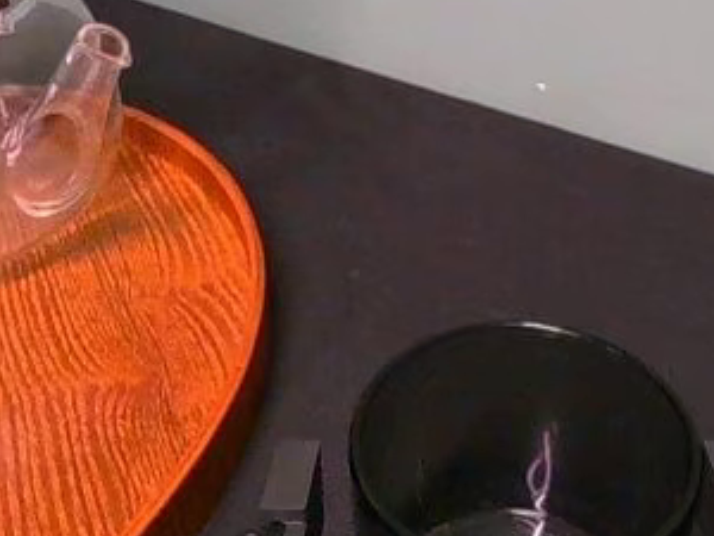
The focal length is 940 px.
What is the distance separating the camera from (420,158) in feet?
1.296

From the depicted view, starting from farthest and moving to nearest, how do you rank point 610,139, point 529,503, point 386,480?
point 610,139, point 529,503, point 386,480

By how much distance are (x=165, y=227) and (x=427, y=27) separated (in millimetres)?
167

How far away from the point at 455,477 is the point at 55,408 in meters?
0.119

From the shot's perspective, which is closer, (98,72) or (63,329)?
(98,72)

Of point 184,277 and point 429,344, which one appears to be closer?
point 429,344

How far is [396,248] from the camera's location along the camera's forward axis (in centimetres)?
34.1

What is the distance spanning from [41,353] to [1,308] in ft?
0.097

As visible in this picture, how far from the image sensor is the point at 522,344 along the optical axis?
210 millimetres

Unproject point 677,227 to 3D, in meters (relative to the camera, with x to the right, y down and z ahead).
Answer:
(0.121, -0.015, 0.344)

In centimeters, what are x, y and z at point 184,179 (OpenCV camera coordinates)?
(-6.7, -3.5, 37.9)

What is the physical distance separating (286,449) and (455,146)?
0.808 feet

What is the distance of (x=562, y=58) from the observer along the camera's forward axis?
1.310 feet

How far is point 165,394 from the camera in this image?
0.917 ft

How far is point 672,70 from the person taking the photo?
1.209ft

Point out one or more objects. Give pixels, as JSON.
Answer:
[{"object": "glass", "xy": [524, 439]}]

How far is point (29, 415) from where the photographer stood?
27.5 cm

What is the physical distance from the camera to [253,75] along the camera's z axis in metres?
0.474
